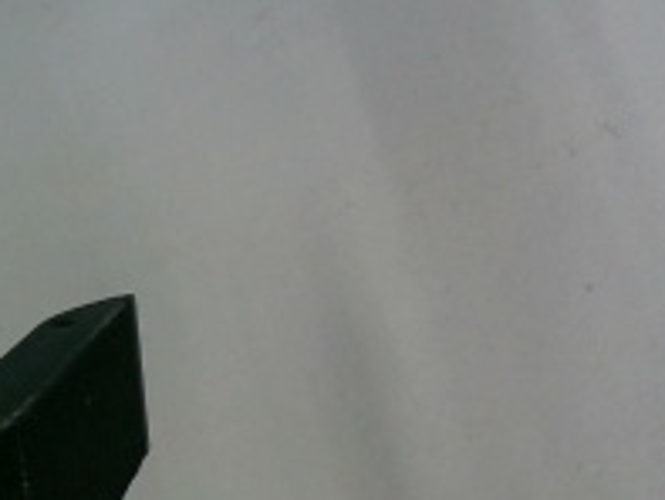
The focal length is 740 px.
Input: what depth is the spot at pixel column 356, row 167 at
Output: around 8.8 in
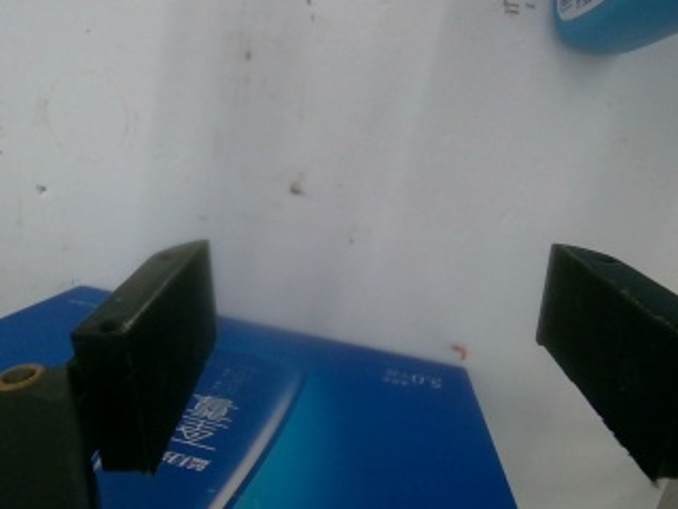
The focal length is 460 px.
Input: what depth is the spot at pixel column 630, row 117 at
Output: around 9.4 in
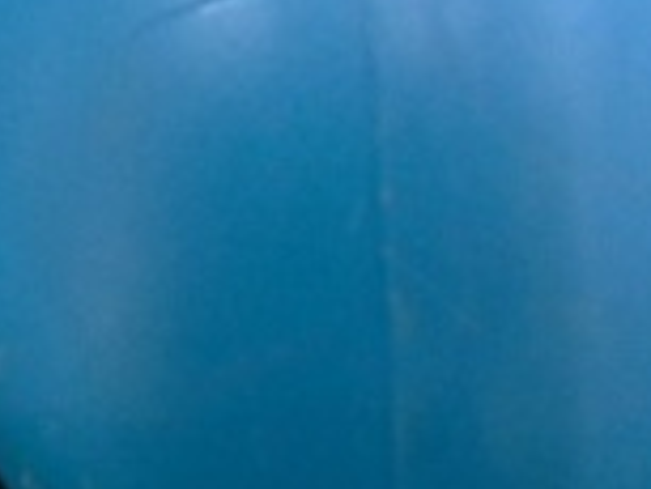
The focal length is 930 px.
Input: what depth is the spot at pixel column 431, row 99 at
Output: around 2.0 in
